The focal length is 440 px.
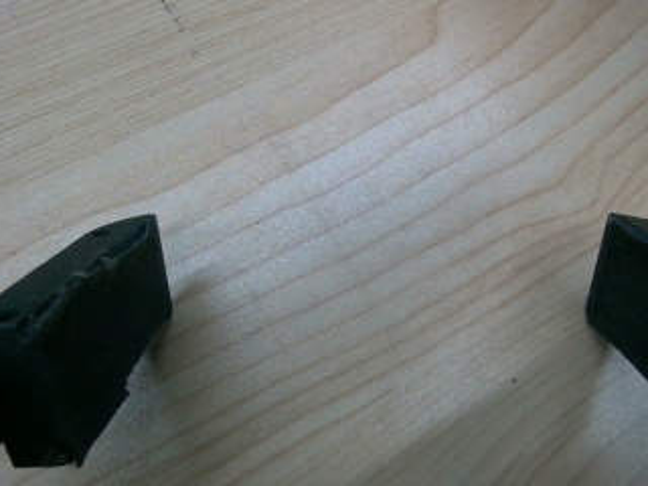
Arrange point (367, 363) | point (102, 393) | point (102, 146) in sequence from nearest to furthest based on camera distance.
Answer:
point (102, 393)
point (367, 363)
point (102, 146)

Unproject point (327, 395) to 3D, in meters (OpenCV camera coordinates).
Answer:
(0.001, 0.031, 0.088)

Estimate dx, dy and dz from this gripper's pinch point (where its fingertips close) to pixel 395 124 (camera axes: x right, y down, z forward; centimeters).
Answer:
(0.3, -3.3, 0.2)

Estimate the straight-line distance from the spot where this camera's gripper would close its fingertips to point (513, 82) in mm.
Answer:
59

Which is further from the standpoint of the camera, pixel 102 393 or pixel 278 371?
pixel 278 371

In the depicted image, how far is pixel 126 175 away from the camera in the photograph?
110 mm

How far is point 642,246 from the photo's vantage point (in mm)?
67

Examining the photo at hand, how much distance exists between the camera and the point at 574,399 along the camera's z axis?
0.282 ft

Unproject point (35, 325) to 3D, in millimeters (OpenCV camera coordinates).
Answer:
(-37, 11, 58)

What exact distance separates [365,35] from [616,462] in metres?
0.120

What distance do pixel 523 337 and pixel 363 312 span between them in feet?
0.113

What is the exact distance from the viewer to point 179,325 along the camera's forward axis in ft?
0.312

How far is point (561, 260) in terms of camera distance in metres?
0.097

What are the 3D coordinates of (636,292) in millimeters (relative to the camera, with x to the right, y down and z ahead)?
(52, 8, 69)

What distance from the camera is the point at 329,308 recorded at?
0.312 ft

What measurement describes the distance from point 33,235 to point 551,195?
12.3 centimetres

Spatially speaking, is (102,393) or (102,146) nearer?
(102,393)

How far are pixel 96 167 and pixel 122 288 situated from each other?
0.051m

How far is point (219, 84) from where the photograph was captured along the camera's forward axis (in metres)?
0.120

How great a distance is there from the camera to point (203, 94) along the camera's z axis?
11.9cm

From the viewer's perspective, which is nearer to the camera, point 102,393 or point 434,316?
point 102,393

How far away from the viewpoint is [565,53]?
0.120m

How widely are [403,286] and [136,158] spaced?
0.073 m

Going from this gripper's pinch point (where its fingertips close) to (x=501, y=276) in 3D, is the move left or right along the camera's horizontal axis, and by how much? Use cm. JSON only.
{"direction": "right", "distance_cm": 2.4}

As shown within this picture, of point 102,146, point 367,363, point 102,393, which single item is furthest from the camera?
point 102,146

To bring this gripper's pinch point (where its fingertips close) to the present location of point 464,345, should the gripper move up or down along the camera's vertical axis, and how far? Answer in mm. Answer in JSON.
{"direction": "down", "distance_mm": 19}

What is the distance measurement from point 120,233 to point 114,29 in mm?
82
